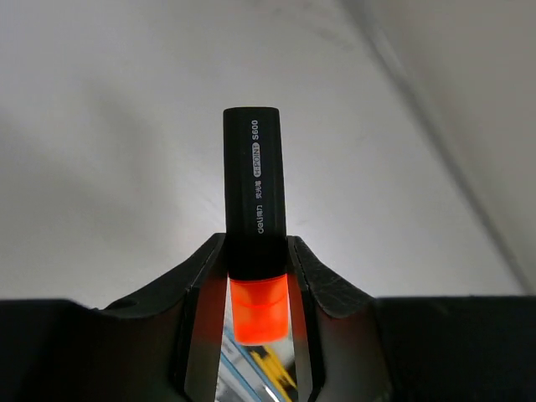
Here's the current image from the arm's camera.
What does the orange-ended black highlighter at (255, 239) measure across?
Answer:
~2.4 centimeters
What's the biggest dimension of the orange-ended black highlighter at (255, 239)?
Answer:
~10.2 centimeters
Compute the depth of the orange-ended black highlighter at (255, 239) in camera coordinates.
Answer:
~13.5 centimeters
